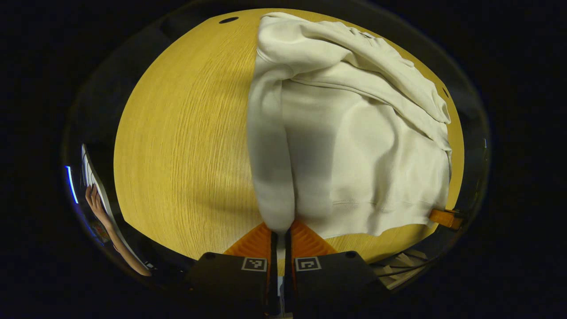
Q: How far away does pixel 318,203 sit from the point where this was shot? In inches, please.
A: 5.5 in
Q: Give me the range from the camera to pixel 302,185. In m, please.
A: 0.143 m
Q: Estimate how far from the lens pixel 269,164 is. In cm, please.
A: 13.2 cm
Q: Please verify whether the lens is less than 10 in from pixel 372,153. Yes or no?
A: Yes
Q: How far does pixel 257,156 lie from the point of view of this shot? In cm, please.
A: 13.0 cm
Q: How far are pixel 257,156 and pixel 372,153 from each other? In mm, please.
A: 134 mm
